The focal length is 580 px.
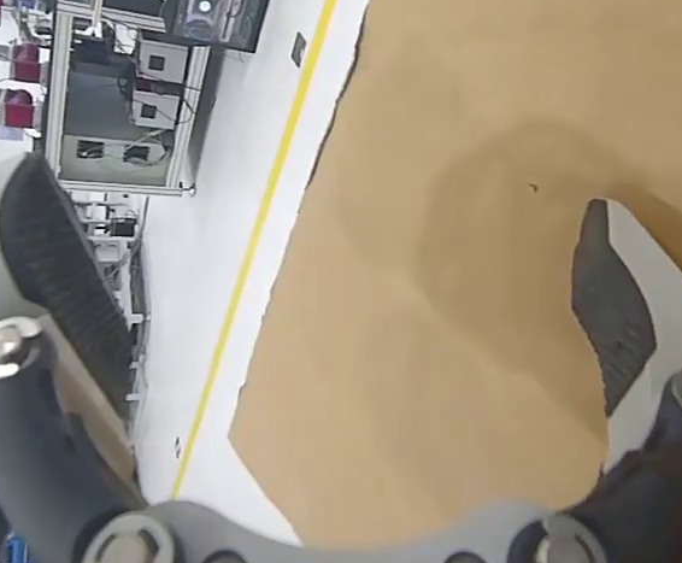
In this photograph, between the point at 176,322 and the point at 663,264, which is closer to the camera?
the point at 663,264

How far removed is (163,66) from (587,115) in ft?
10.401

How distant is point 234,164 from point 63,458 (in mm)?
2854

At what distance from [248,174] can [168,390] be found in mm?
1937

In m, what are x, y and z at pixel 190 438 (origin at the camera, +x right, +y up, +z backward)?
(-0.845, -0.871, -3.448)

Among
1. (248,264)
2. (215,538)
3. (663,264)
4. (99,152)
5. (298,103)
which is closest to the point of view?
(215,538)

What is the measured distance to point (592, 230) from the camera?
10.7cm

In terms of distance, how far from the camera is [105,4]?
2.577 m

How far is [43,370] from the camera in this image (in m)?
0.084

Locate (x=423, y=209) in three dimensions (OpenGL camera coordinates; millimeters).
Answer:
(21, 18, -147)

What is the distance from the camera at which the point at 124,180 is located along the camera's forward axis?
335.6 centimetres

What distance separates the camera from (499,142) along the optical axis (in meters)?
0.128

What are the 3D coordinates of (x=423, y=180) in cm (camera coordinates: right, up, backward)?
(2.1, 2.6, -14.5)

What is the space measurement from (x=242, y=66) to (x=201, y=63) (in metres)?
0.375

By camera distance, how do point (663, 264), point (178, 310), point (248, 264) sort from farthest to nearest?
point (178, 310) > point (248, 264) > point (663, 264)

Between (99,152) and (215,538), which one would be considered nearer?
(215,538)

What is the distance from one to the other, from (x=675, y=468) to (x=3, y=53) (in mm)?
4314

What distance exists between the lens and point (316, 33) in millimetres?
2009

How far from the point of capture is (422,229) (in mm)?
149

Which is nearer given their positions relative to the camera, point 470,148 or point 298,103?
point 470,148

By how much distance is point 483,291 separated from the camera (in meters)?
0.139

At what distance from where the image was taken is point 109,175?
3318mm

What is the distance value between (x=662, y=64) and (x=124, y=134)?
346.0 cm
